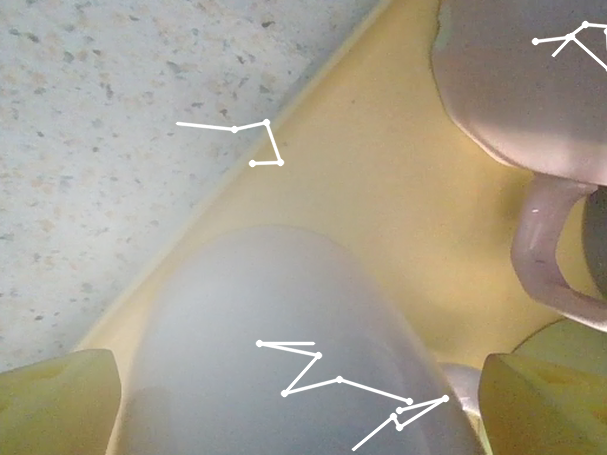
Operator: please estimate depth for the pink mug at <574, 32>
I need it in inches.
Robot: 3.4 in
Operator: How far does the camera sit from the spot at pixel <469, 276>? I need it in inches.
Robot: 6.3 in
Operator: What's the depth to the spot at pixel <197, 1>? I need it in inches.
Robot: 5.0 in
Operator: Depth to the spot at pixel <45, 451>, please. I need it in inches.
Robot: 2.7 in
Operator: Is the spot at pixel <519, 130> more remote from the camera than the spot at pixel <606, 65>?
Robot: Yep
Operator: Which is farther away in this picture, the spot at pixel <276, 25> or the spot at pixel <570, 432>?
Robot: The spot at pixel <276, 25>
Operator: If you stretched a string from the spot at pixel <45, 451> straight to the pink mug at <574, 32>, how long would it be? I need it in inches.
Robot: 4.6 in
